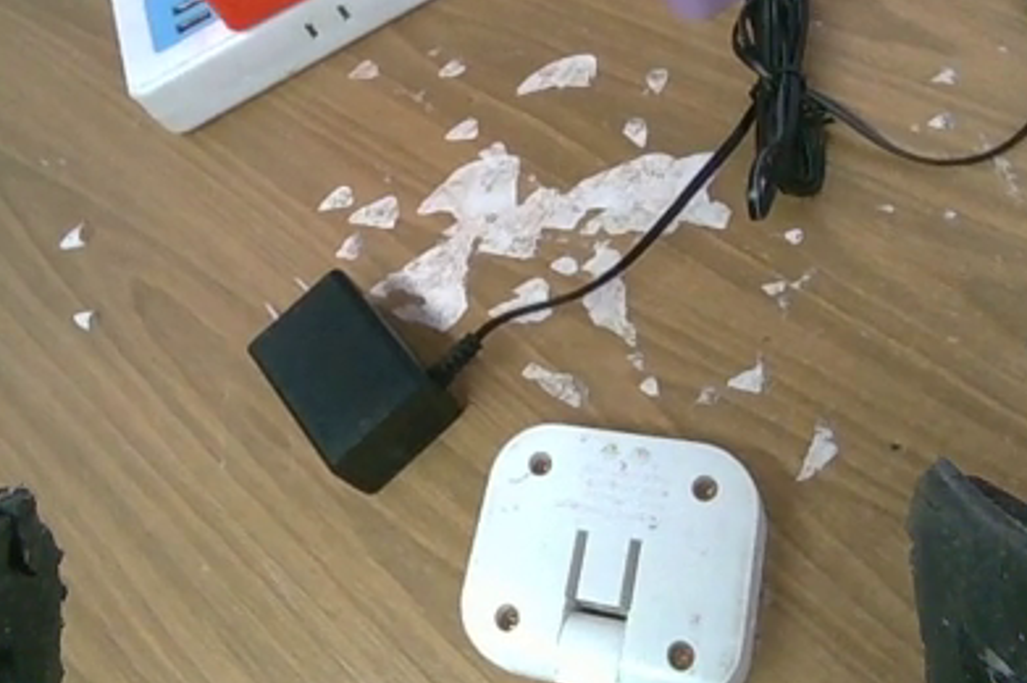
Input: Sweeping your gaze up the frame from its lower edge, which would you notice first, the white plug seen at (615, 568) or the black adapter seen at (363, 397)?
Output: the white plug
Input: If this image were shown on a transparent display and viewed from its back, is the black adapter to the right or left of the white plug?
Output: right
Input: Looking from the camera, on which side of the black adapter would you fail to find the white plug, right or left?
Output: left
